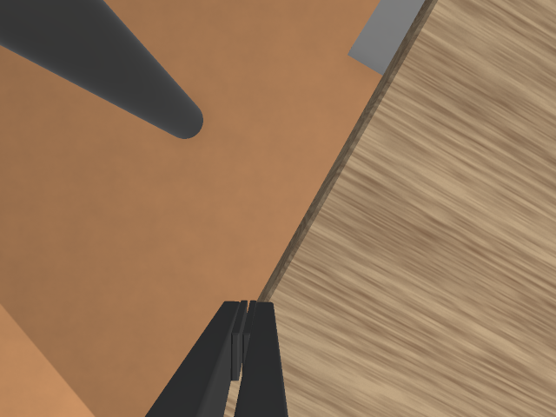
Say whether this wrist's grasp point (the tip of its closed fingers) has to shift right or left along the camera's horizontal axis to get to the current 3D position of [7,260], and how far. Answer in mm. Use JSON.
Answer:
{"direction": "left", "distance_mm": 638}

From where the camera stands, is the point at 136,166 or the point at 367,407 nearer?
the point at 367,407

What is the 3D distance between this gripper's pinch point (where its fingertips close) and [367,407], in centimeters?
10.8

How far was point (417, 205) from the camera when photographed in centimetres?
18.5

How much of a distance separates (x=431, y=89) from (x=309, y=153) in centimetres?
68.3

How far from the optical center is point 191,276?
2.860 feet

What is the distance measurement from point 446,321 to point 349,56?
0.785m

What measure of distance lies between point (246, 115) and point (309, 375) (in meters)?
0.736

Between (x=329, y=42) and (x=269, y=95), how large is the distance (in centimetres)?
19.0

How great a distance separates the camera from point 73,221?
0.854 m

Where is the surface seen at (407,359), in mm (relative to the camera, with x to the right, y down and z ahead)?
(69, 81, 191)

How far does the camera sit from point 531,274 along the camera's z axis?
19.0 centimetres

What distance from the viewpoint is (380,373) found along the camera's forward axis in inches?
7.51

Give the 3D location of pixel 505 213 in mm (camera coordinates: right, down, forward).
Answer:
(119, 3, 187)

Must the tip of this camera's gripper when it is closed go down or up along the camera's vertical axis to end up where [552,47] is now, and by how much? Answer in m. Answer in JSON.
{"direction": "up", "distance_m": 0.123}

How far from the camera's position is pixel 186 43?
834mm

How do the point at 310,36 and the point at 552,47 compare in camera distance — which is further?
the point at 310,36

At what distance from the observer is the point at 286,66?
2.772 feet

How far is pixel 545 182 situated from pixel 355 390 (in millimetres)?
148

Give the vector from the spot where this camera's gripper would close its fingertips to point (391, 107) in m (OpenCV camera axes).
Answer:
(0.068, -0.092, 0.052)

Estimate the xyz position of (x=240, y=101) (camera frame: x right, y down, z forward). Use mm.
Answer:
(-90, -255, 847)

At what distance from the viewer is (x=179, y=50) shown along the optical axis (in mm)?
835

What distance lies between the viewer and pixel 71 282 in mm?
864

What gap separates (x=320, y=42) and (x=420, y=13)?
27.95 inches

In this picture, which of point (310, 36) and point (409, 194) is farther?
point (310, 36)
